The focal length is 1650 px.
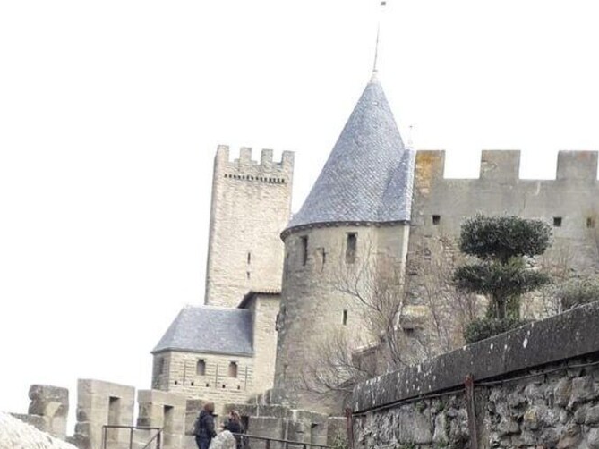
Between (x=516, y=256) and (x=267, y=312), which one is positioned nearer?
(x=516, y=256)

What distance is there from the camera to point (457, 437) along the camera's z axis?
8.67 m

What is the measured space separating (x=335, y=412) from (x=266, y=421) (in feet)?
61.9

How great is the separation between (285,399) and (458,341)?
47.8 feet

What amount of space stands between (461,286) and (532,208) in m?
20.0

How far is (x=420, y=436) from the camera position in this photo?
9.42 meters

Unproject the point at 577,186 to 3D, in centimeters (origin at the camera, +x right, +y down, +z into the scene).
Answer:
(682, -93, 4056)

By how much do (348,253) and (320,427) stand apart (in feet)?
79.7

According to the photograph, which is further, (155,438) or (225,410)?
(225,410)

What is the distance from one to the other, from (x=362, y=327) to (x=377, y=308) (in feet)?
22.6

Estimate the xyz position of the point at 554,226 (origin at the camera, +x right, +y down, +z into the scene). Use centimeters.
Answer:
(631, 6, 4087)

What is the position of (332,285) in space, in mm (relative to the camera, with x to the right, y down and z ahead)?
(954, 1767, 47649)

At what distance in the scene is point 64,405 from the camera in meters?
21.9

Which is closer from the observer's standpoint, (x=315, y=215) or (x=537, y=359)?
(x=537, y=359)

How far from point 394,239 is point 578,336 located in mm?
40657

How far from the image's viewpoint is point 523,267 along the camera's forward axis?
20.5 metres

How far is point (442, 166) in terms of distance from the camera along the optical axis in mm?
41277

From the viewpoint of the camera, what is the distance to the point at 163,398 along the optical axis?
24.7 m

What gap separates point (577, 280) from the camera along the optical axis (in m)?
36.4

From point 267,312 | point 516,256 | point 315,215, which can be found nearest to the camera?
point 516,256

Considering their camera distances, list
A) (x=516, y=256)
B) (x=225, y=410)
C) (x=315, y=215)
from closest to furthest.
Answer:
(x=516, y=256), (x=225, y=410), (x=315, y=215)

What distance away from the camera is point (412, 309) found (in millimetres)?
40380

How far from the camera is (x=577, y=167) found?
4062 cm
